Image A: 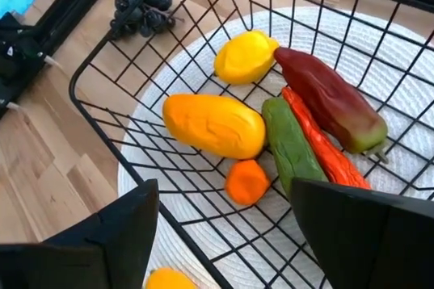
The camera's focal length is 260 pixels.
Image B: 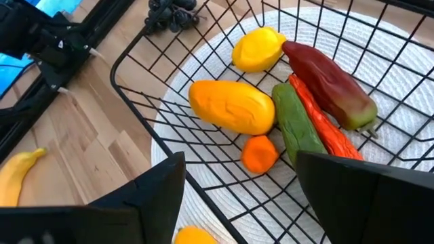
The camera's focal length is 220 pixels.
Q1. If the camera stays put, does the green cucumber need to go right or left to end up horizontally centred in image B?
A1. left

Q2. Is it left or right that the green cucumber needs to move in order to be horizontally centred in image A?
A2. left

